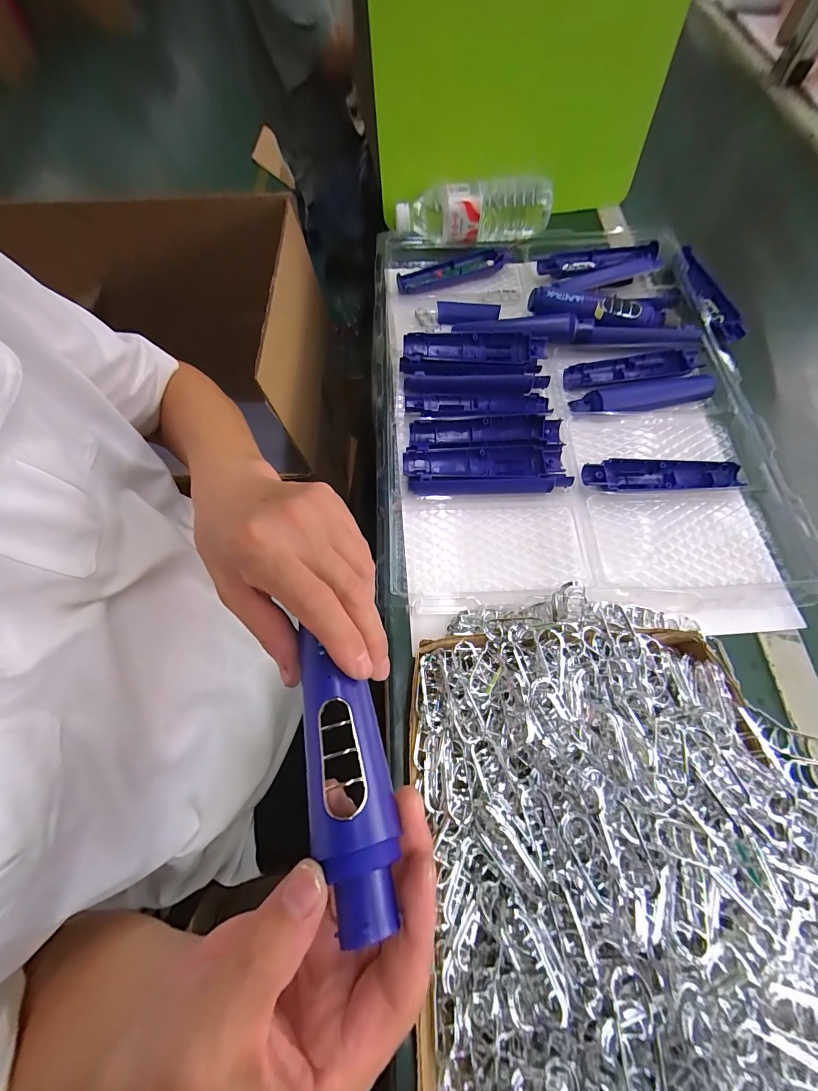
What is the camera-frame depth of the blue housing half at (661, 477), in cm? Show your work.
Edge pixels: (581, 475), (738, 475)
Real size across the view: about 16.9 cm
Size in the image = 738 - 581 = 157 px
Focal length: about 380 px
Distance from the camera = focal length * real size / size in the image = 380 * 16.9 / 157 = 40.9 cm
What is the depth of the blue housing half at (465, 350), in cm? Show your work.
Edge pixels: (402, 346), (544, 349)
Real size across the view: about 17.1 cm
Size in the image = sqrt((544 - 402)^2 + (349 - 346)^2) = 142 px
Distance from the camera = focal length * real size / size in the image = 380 * 17.1 / 142 = 45.8 cm
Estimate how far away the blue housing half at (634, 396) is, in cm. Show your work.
Edge pixels: (569, 406), (716, 387)
Real size across the view: about 17.5 cm
Size in the image = sqrt((716 - 569)^2 + (406 - 387)^2) = 148 px
Distance from the camera = focal length * real size / size in the image = 380 * 17.5 / 148 = 44.9 cm
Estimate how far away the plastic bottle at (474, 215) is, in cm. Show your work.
Edge pixels: (395, 217), (553, 205)
Real size across the view: about 23.3 cm
Size in the image = sqrt((553 - 395)^2 + (217 - 205)^2) = 158 px
Distance from the camera = focal length * real size / size in the image = 380 * 23.3 / 158 = 56.0 cm
